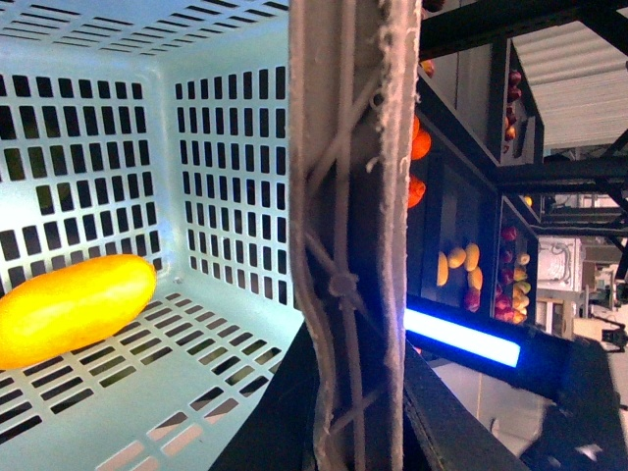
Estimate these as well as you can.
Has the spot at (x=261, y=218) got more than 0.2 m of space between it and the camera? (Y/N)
Y.

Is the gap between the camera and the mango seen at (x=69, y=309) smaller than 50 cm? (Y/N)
Y.

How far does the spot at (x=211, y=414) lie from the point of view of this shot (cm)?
Around 24.2 cm.

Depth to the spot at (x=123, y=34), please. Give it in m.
Around 0.238 m.

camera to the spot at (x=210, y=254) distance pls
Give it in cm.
Around 34.6 cm.

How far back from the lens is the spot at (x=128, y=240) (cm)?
Around 32.5 cm.

